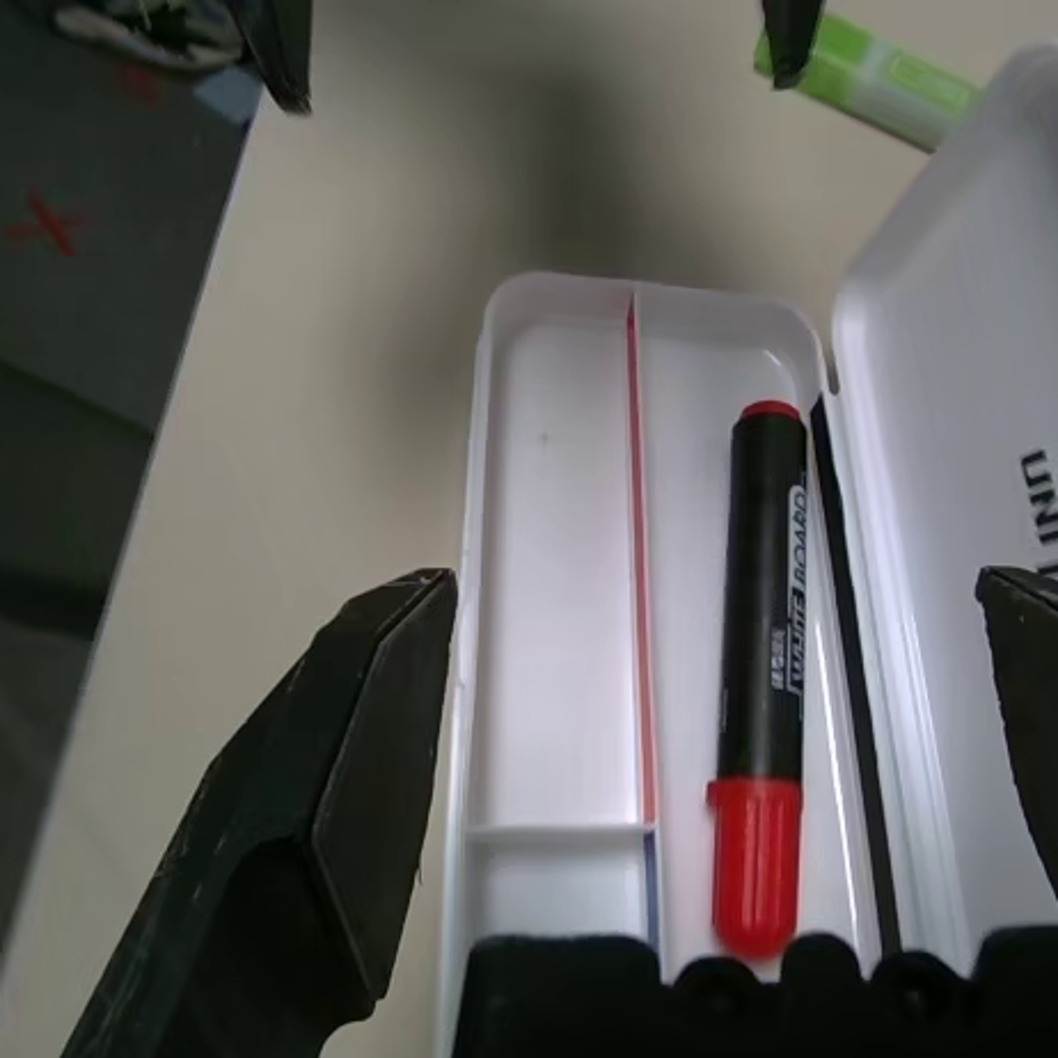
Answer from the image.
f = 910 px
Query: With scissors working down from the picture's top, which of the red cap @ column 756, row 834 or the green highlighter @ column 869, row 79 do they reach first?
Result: the green highlighter
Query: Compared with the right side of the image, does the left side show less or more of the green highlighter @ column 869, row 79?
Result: less
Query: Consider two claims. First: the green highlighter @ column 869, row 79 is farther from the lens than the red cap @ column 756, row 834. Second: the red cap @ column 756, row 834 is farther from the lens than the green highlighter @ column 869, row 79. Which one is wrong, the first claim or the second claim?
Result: the second claim
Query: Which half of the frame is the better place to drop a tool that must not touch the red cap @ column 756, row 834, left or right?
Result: left
